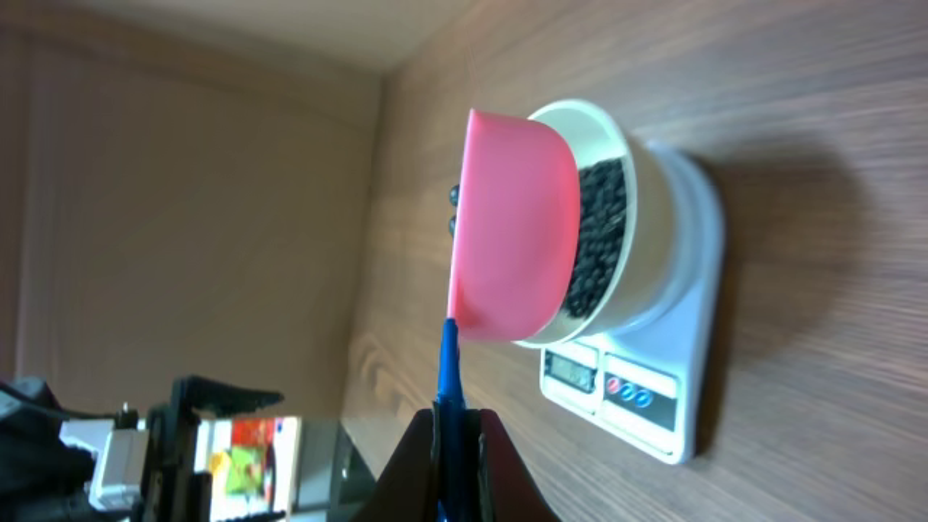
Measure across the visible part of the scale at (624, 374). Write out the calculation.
Actual size ≈ 18.7 cm
Edges: (603, 428), (719, 204)
Apparent size = √((719 - 603)² + (428 - 204)²) = 252 px
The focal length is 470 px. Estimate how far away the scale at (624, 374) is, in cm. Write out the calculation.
Distance from the camera = focal length × actual size / apparent size = 470 × 18.7 / 252 = 34.9 cm
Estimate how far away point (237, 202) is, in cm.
94.0
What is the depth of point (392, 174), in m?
0.921
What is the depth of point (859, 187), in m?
0.248
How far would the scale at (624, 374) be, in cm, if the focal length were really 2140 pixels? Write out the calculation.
Distance from the camera = focal length × actual size / apparent size = 2140 × 18.7 / 252 = 158.8 cm
